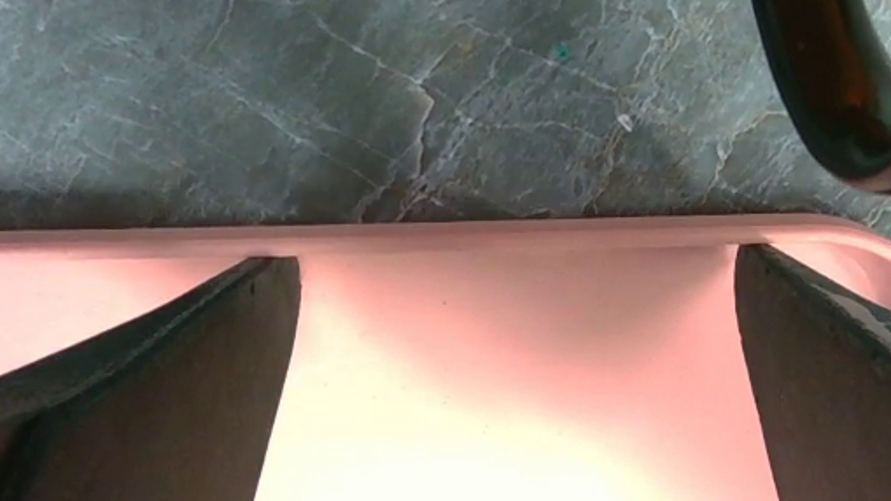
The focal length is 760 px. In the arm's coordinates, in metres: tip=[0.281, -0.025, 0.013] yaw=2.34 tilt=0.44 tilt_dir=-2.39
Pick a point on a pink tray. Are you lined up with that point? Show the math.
Pink tray: at (522, 270)
Where the gripper would land: (513, 254)
Gap right in the image: about 0.002 m
Gap up in the image: about -0.005 m
Image right, in the arm's axes = (cos(yaw), sin(yaw)) = (cos(2.34), sin(2.34)) = (-0.696, 0.718)
Image up, in the arm's axes = (-sin(yaw), cos(yaw)) = (-0.718, -0.696)
Move = gap right * image right + gap up * image up = 0.002 * (-0.696, 0.718) + (-0.005) * (-0.718, -0.696) = (0.002, 0.005) m
New position = tip + move = (0.281, -0.025) + (0.002, 0.005) = (0.283, -0.020) m
Distance to move = sqrt(0.002^2 + 0.005^2) = 0.005 m
Lined up (within 0.02 m)? 0.005 < 0.02, so yes
